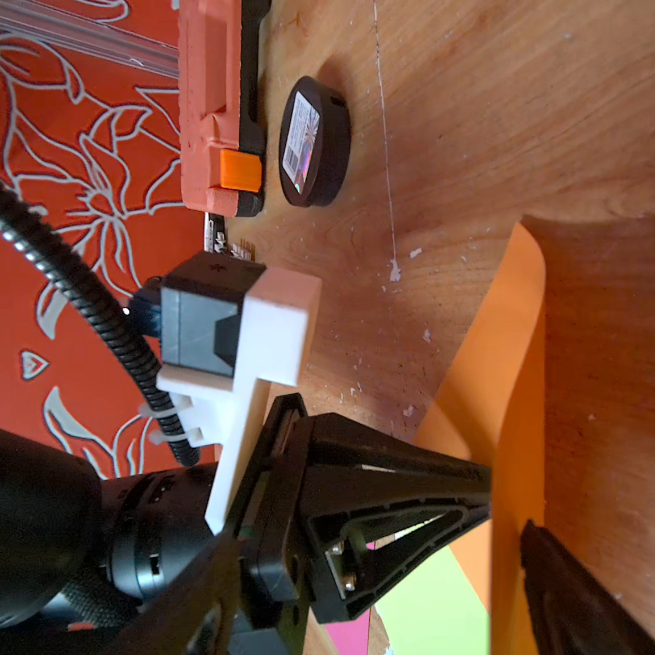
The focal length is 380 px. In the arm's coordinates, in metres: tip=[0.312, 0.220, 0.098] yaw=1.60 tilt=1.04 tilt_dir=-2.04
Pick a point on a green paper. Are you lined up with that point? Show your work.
Green paper: pixel (435, 616)
Going straight down, the gripper lands at: (572, 477)
Error right in the picture ≈ -0.075 m
Error up in the picture ≈ -0.097 m
Picture right, in the arm's axes = (cos(yaw), sin(yaw)) = (cos(1.60), sin(1.60)) = (-0.029, 1.000)
Picture up, in the arm's axes = (-sin(yaw), cos(yaw)) = (-1.000, -0.029)
Move = error right × picture right + error up × picture up = -0.075 × (-0.029, 1.000) + (-0.097) × (-1.000, -0.029) = (0.099, -0.072) m
New position = tip + move = (0.312, 0.220) + (0.099, -0.072) = (0.411, 0.148) m
Length of the move = √(0.099² + (-0.072)²) = 0.122 m
Lined up (within 0.02 m)? 0.122 ≥ 0.02, so no
